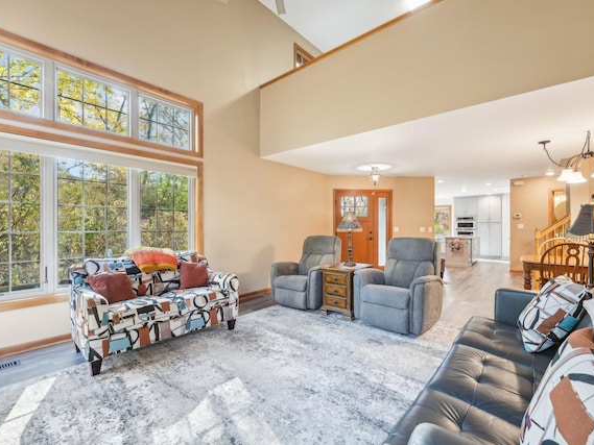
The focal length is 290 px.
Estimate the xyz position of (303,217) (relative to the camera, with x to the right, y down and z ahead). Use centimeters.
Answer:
(14, -11, 602)

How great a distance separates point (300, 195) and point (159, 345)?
12.4 feet

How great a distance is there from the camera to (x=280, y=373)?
2.37m

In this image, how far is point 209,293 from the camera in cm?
317

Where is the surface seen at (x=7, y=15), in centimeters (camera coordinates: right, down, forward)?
(-270, -194, 276)

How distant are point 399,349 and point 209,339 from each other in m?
1.96

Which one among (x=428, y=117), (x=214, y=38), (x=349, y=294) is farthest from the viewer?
(x=214, y=38)

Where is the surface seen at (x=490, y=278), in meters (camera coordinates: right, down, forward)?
(4.35, 1.27, 6.32)

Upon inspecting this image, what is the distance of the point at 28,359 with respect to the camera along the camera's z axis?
2730mm

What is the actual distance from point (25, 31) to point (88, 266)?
7.71 ft

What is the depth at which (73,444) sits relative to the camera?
1.66m

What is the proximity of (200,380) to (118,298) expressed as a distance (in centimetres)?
121

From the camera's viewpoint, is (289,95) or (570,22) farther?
(289,95)

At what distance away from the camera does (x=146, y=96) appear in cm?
381

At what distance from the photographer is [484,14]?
104 inches

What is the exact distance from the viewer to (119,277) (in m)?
2.87

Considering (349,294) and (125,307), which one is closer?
(125,307)

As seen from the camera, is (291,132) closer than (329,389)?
No

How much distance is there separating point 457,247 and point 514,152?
4248mm

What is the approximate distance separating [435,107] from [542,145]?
2258mm

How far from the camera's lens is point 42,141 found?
117 inches

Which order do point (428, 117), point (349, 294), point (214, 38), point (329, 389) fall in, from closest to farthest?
point (329, 389) < point (428, 117) < point (349, 294) < point (214, 38)

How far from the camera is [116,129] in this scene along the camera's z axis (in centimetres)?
354
